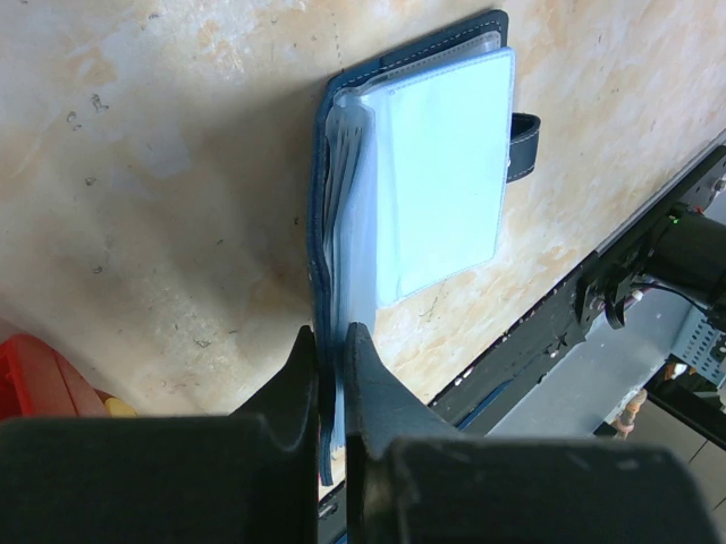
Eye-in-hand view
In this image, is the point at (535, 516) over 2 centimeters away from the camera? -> yes
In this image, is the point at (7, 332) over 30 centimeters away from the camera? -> no
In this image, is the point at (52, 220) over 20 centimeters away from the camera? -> no
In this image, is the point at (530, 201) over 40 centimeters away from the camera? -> no
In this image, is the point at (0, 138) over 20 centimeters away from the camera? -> no
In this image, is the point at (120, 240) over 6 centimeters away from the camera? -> yes
